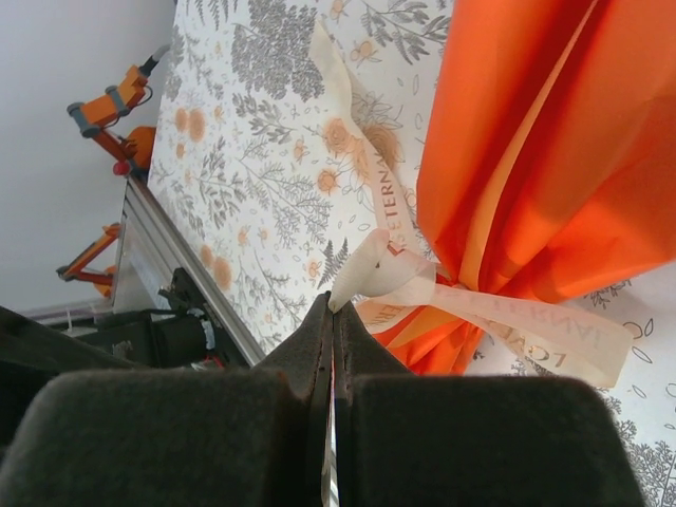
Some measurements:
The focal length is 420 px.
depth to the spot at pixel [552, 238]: 17.7 centimetres
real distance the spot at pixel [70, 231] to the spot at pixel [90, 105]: 22.2 centimetres
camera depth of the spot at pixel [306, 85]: 35.9 centimetres
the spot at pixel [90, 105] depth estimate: 57.6 centimetres
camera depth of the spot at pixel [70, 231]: 67.9 centimetres
